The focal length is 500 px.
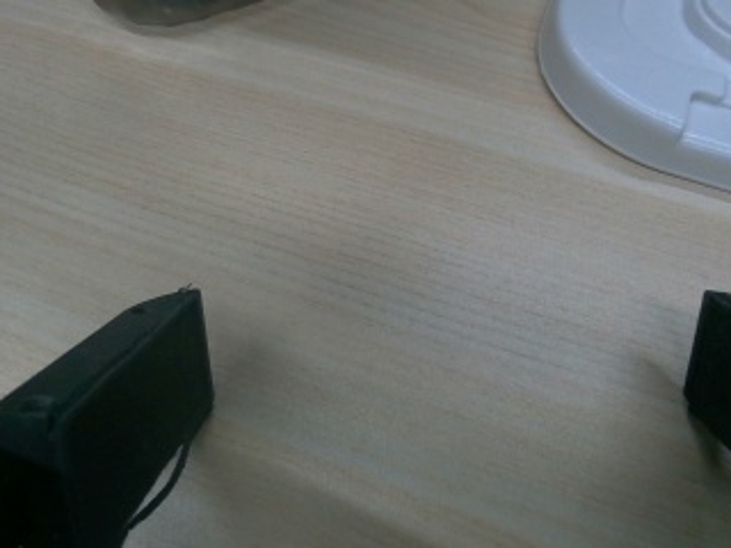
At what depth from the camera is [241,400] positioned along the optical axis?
3.87 inches

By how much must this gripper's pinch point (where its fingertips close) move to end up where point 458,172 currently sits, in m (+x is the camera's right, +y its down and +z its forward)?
(0.005, -0.031, 0.009)

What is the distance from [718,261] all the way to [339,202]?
8.7 centimetres

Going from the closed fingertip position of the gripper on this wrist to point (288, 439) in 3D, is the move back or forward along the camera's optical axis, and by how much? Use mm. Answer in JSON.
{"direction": "back", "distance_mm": 17}

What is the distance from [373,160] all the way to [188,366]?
0.069 metres

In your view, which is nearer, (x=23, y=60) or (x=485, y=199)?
(x=485, y=199)

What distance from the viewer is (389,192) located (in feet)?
0.389

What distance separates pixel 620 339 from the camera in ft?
0.323

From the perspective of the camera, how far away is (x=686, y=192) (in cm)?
11.3

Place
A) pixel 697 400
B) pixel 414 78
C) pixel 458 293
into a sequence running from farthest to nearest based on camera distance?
pixel 414 78 → pixel 458 293 → pixel 697 400

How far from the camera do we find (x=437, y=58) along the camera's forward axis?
13.9 cm

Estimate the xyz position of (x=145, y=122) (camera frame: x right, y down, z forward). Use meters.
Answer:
(-0.057, -0.040, 0.134)

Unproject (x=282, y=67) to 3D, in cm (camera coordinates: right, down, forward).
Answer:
(-2.3, -5.8, 14.1)

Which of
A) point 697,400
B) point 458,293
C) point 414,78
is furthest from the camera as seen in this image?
point 414,78

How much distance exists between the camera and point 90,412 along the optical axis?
5.7 cm

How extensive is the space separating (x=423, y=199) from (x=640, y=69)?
2.45 inches

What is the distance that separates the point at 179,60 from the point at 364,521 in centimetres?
13.0

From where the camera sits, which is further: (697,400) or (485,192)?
(485,192)

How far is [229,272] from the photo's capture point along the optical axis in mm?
112

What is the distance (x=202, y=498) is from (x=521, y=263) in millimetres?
78

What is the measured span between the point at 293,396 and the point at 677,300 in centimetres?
8.3

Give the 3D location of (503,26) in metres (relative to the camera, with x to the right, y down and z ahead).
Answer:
(0.041, -0.073, 0.143)

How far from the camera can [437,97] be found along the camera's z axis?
13.2cm

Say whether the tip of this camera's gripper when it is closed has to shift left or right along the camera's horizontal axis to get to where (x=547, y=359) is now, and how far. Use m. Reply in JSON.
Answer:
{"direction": "right", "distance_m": 0.019}

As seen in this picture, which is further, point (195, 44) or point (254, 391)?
point (195, 44)

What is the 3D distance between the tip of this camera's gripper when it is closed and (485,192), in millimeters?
29

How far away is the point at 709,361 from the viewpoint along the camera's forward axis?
0.075 meters
